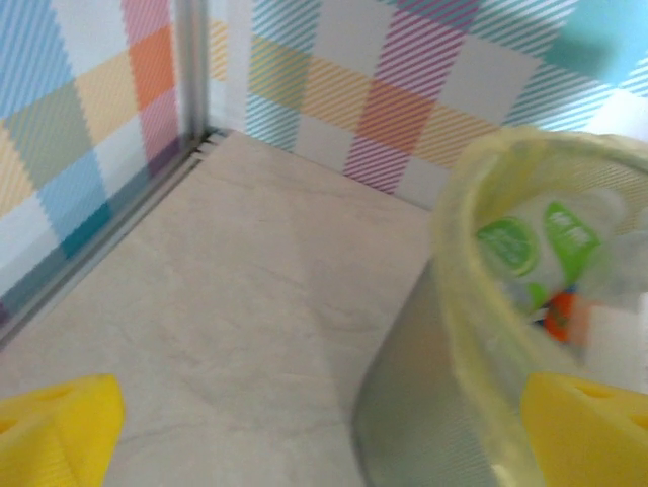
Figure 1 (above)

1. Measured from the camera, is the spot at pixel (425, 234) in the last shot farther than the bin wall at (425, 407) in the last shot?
yes
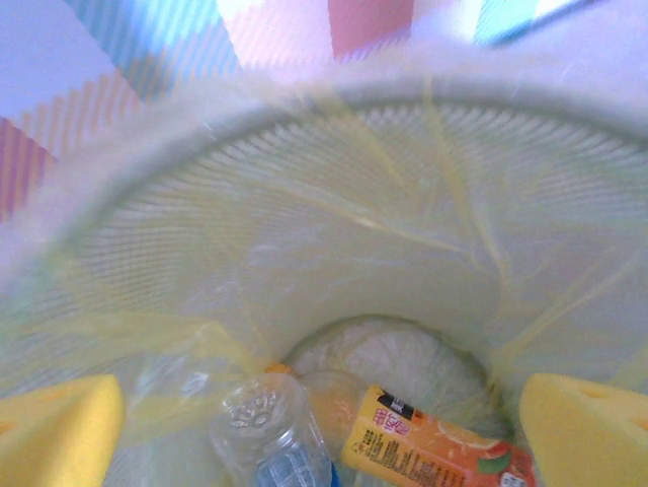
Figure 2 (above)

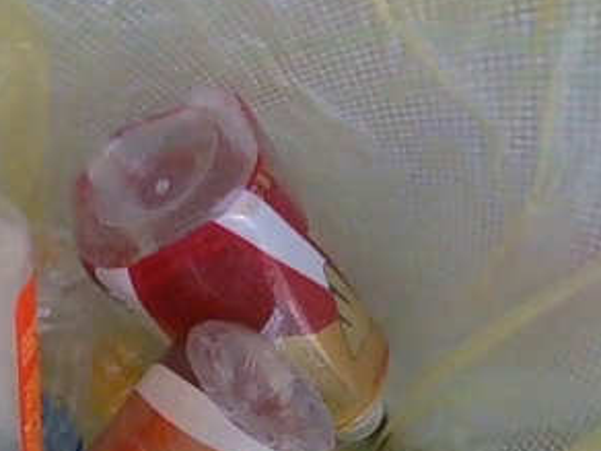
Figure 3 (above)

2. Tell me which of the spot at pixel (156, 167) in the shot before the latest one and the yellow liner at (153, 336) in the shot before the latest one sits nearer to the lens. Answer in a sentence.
Measured from the camera, the closer of the spot at pixel (156, 167) in the shot before the latest one and the yellow liner at (153, 336) in the shot before the latest one is the spot at pixel (156, 167) in the shot before the latest one.
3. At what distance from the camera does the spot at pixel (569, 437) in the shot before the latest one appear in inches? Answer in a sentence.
The camera is separated from the spot at pixel (569, 437) in the shot before the latest one by 3.0 inches.
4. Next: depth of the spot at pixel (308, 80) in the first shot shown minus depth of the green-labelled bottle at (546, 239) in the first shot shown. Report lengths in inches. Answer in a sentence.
The spot at pixel (308, 80) in the first shot shown is more remote from the camera than the green-labelled bottle at (546, 239) in the first shot shown by 12.5 inches.
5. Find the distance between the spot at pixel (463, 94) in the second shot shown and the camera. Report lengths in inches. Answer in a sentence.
The estimated depth of the spot at pixel (463, 94) in the second shot shown from the camera is 4.5 inches.
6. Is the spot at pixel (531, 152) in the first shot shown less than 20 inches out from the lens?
yes
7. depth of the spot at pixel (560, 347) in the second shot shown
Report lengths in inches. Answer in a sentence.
The z-distance from the camera to the spot at pixel (560, 347) in the second shot shown is 7.6 inches.
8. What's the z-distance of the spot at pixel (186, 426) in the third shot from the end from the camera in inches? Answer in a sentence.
The photo places the spot at pixel (186, 426) in the third shot from the end at a depth of 14.5 inches.
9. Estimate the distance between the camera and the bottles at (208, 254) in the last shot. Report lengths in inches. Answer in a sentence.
Relative to the camera, the bottles at (208, 254) in the last shot sits at a depth of 9.5 inches.
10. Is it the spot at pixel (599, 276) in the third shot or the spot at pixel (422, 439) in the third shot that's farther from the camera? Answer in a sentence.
Of the spot at pixel (599, 276) in the third shot and the spot at pixel (422, 439) in the third shot, the one with the larger depth is the spot at pixel (422, 439) in the third shot.
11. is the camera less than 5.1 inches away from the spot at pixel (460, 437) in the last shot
no
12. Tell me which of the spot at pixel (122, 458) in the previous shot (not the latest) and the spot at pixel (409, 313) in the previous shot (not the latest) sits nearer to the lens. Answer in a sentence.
Comparing the spot at pixel (122, 458) in the previous shot (not the latest) and the spot at pixel (409, 313) in the previous shot (not the latest), the smaller distance from the camera belongs to the spot at pixel (122, 458) in the previous shot (not the latest).
